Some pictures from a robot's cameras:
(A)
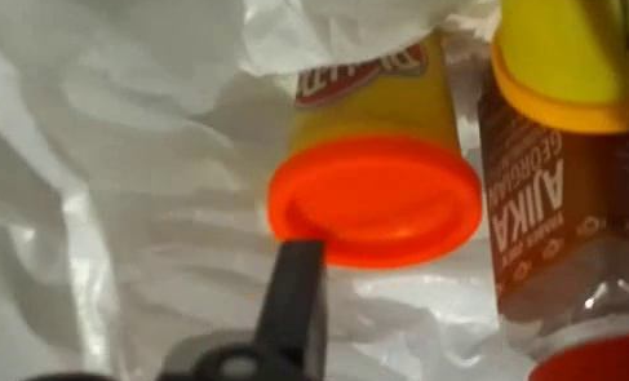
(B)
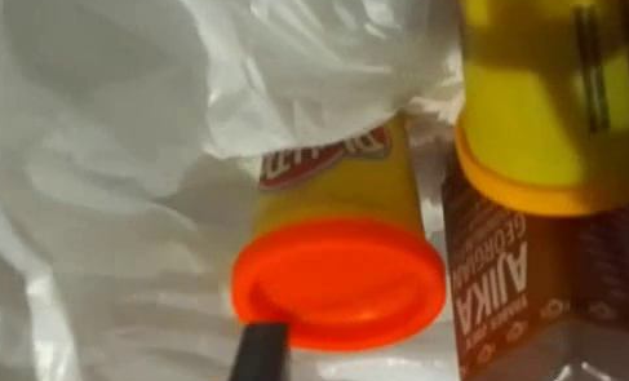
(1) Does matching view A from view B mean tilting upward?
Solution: No
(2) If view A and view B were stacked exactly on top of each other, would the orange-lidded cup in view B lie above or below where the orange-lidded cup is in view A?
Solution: Below
